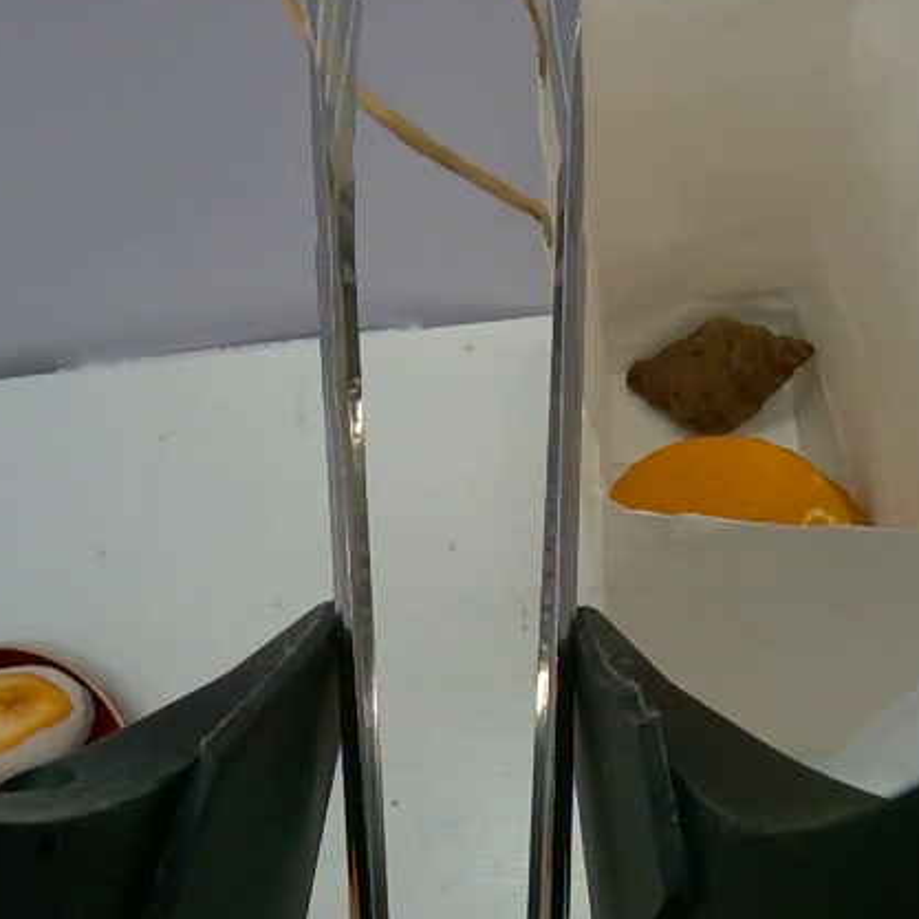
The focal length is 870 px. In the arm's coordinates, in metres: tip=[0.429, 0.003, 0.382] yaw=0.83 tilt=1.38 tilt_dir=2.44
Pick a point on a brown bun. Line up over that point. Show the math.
Brown bun: pixel (719, 371)
Spot straight below the gripper: (636, 870)
Offset right in the image ≈ 0.074 m
Offset up in the image ≈ 0.269 m
Image right, in the arm's axes = (cos(yaw), sin(yaw)) = (cos(0.83), sin(0.83)) = (0.675, 0.738)
Image up, in the arm's axes = (-sin(yaw), cos(yaw)) = (-0.738, 0.675)
Move = offset right × image right + offset up × image up = 0.074 × (0.675, 0.738) + 0.269 × (-0.738, 0.675) = (-0.149, 0.236) m
Target = tip + move = (0.429, 0.003) + (-0.149, 0.236) = (0.280, 0.239) m
Distance to move = √((-0.149)² + 0.236²) = 0.279 m
Lined up before moving (within 0.02 m)? 0.279 ≥ 0.02, so no
